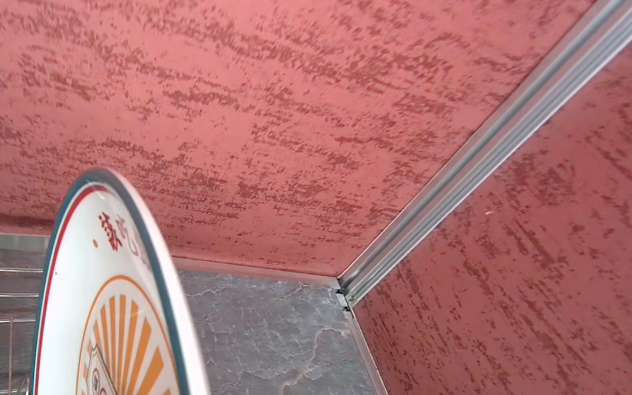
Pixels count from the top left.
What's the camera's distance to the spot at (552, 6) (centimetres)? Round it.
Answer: 46 centimetres
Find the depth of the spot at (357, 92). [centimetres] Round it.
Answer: 43 centimetres
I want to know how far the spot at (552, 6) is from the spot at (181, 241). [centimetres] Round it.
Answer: 43 centimetres
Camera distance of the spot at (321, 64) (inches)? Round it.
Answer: 15 inches
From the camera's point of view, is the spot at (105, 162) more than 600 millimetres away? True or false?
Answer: false
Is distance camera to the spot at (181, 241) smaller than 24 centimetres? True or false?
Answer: false
